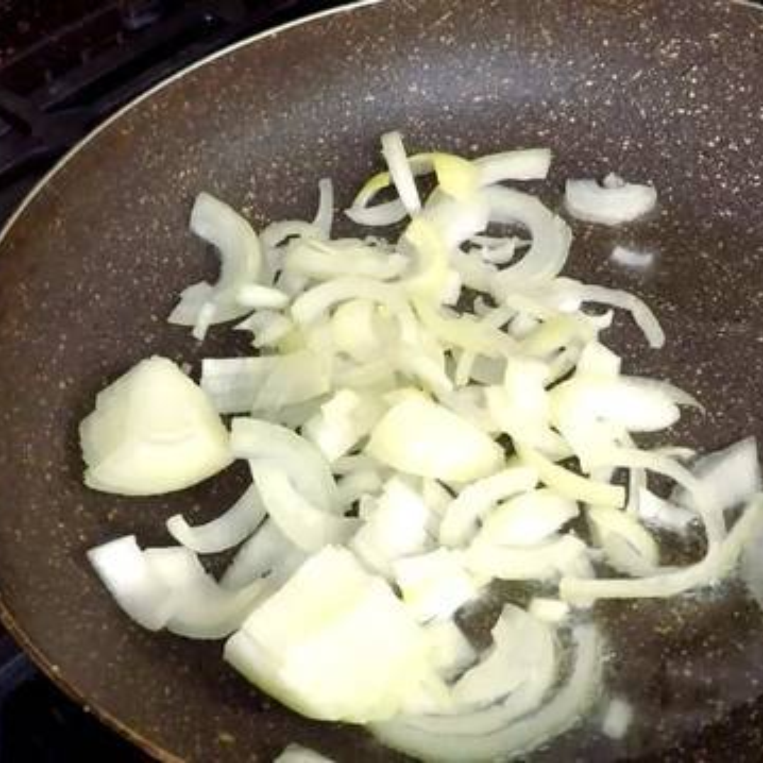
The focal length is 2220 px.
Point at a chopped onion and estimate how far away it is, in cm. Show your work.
Position in the image: (328, 640)
Endpoints: (245, 623), (432, 670)
Size in the image = sqrt((432 - 245)^2 + (670 - 623)^2) = 193 px
Actual size: about 4.1 cm
Distance = focal length * actual size / size in the image = 2220 * 4.1 / 193 = 47.2 cm
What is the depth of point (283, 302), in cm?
54.9
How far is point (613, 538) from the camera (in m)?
0.51
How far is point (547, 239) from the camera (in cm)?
57.6
